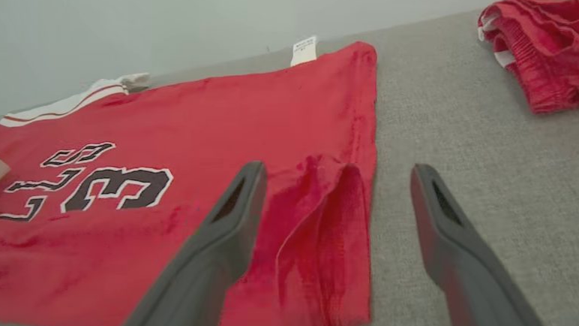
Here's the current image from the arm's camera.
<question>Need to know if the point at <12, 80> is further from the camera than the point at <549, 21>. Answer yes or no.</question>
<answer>Yes</answer>
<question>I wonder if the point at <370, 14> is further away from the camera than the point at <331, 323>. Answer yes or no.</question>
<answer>Yes</answer>
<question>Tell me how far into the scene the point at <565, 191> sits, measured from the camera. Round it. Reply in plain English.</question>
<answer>Around 0.18 metres.</answer>
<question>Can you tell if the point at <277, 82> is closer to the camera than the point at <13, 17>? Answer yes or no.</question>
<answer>Yes</answer>
